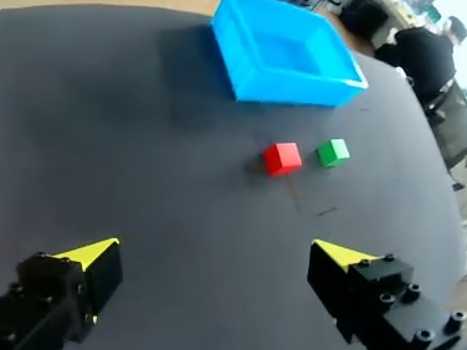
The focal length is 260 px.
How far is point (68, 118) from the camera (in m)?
0.243
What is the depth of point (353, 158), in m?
0.381
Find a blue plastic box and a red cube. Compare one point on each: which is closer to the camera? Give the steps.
Blue plastic box: at (283, 52), depth ~ 42.4 cm
Red cube: at (283, 160), depth ~ 28.8 cm
Comparison: 28.8 < 42.4
Closer to the camera: red cube
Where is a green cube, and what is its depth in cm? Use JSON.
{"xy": [333, 152], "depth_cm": 33.1}
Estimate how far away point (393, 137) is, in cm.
47.5
